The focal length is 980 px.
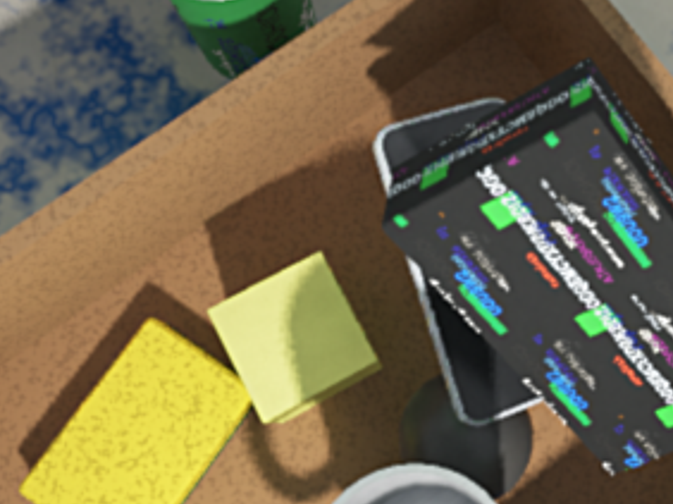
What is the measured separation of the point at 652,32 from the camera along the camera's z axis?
1.795ft

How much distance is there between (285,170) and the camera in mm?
550

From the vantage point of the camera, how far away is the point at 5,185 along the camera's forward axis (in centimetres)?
56.7

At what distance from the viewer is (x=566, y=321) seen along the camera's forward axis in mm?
382

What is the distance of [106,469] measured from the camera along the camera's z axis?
505 millimetres

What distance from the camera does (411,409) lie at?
1.554ft

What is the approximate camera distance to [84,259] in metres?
0.485
